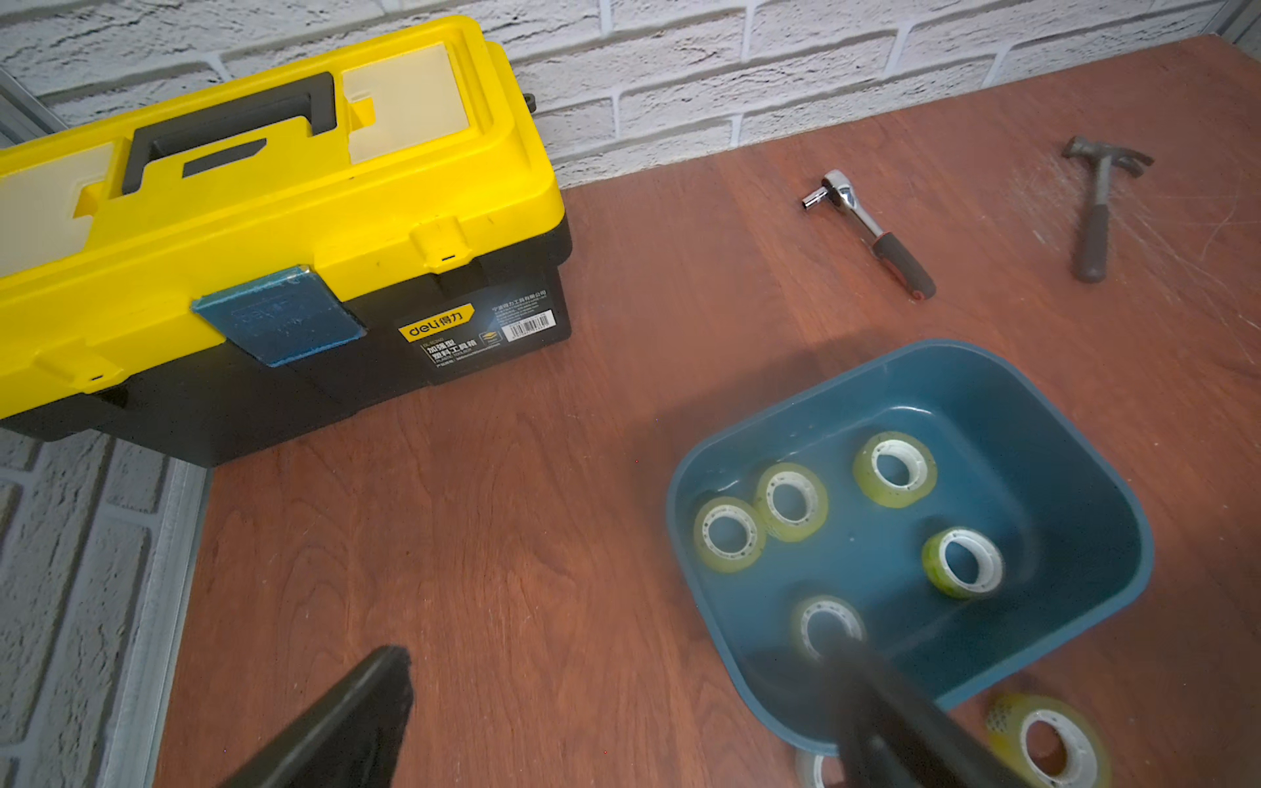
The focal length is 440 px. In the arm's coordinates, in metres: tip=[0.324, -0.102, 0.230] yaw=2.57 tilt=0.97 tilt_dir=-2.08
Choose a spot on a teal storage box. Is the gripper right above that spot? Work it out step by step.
Teal storage box: pixel (1093, 492)
Where the gripper would land: (652, 658)
Gap right in the image: about 0.259 m
Gap up in the image: about 0.078 m
Image right, in the arm's axes = (cos(yaw), sin(yaw)) = (cos(2.57), sin(2.57)) = (-0.841, 0.541)
Image up, in the arm's axes = (-sin(yaw), cos(yaw)) = (-0.541, -0.841)
Move = gap right * image right + gap up * image up = 0.259 * (-0.841, 0.541) + 0.078 * (-0.541, -0.841) = (-0.260, 0.075) m
Goal = tip + move = (0.324, -0.102) + (-0.260, 0.075) = (0.064, -0.027) m
Distance to move = sqrt((-0.260)^2 + 0.075^2) = 0.271 m
Lined up (within 0.02 m)? 0.271 >= 0.02, so no
